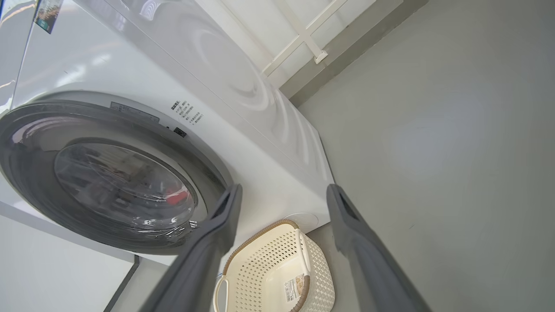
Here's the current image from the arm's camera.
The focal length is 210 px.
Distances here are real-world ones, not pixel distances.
A straight line from pixel x=515, y=167 to pixel x=171, y=202 would be 819 mm long.
Along the viewing axis, pixel x=171, y=202 lies beyond pixel x=473, y=251 by 263 mm.
Comparing pixel x=419, y=101 and pixel x=254, y=195, the smaller distance from the camera belongs to pixel x=254, y=195.
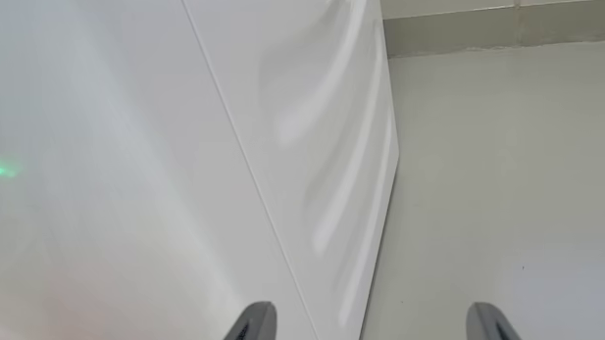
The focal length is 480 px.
A straight line from pixel x=493, y=198 to pixel x=531, y=182 would be 59 mm long.
Along the viewing axis, pixel x=568, y=130 lies beyond pixel x=171, y=67 by 492 mm.
Comparing pixel x=493, y=198 and pixel x=451, y=90, the smaller distance from the camera belongs to pixel x=493, y=198.
